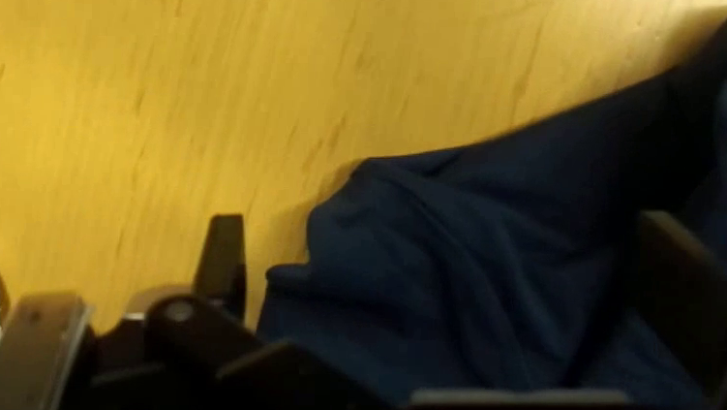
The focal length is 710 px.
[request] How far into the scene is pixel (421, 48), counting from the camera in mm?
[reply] 261
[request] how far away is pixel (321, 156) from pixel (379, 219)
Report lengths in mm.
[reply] 38
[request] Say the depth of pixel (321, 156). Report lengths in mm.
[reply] 270
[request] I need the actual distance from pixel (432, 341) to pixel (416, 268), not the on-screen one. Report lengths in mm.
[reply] 30
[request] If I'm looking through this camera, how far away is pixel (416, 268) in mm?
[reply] 252
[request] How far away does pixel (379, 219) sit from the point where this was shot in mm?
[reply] 250
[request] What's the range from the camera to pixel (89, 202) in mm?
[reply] 281
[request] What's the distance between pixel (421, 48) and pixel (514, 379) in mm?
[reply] 123
